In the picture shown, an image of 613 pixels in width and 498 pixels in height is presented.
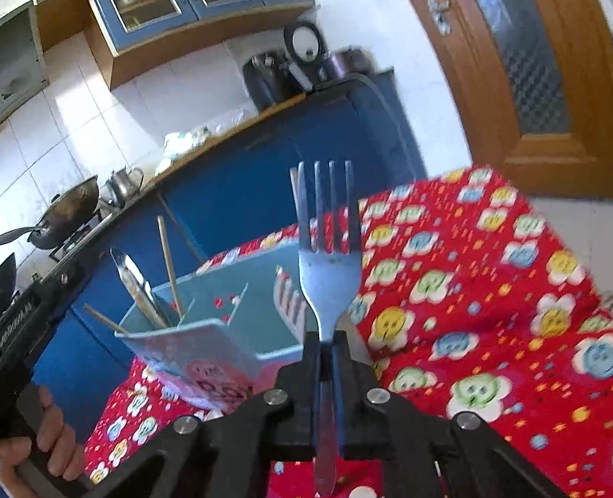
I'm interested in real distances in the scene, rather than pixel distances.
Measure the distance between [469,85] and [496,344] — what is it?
4.280ft

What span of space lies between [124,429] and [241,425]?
332 mm

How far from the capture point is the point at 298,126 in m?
0.965

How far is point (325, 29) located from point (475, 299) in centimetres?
167.5

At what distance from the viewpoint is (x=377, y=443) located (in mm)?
59

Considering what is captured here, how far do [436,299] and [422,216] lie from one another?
0.492ft

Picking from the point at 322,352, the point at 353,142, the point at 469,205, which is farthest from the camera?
the point at 353,142

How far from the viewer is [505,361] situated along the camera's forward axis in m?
0.151

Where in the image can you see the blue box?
(207,315)

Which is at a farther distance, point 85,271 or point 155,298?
point 155,298

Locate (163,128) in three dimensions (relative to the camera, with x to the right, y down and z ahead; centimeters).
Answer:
(-64.0, -54.2, 112.1)

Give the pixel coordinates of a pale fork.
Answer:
[291, 304]

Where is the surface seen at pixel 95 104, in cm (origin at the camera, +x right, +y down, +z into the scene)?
(-91.5, -63.4, 90.9)

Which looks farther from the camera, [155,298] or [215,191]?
[215,191]

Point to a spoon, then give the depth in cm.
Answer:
[135, 286], 24.4 cm

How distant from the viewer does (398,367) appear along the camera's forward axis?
0.676ft

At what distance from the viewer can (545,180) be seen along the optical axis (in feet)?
3.256

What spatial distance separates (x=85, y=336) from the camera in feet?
1.922

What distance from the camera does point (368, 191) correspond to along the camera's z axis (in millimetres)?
1213

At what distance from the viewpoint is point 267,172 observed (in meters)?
0.907
